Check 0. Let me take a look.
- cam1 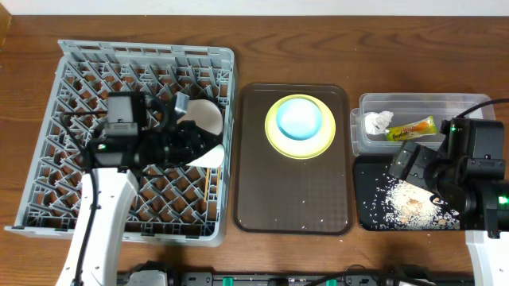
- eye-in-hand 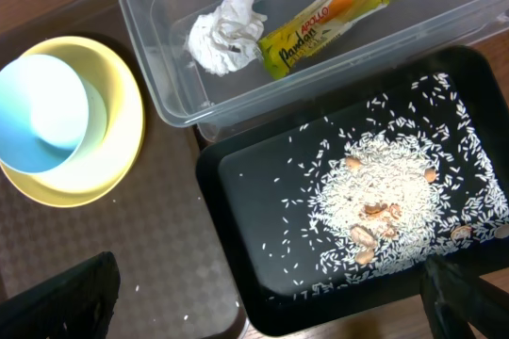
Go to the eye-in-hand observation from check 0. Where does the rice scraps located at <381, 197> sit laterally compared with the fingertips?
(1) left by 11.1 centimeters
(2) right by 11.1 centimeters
(2) right by 11.1 centimeters
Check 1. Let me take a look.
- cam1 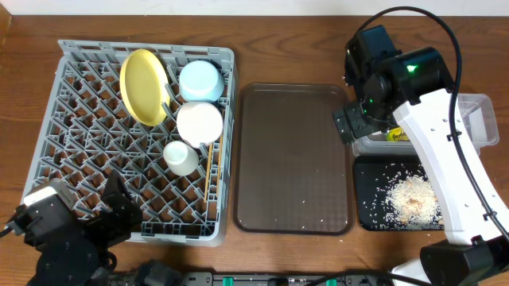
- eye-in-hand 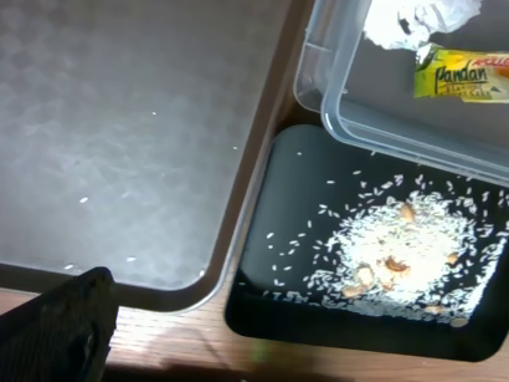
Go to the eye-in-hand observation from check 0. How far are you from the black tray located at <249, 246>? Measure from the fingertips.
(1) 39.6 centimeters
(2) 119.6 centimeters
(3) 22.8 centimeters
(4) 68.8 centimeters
(3) 22.8 centimeters
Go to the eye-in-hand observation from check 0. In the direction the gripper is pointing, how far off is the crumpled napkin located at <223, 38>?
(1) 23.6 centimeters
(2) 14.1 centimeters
(1) 23.6 centimeters
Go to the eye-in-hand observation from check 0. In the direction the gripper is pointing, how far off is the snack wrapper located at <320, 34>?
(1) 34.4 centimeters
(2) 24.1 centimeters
(2) 24.1 centimeters
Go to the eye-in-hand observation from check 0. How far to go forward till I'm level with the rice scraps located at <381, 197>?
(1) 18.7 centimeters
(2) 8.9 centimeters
(1) 18.7 centimeters
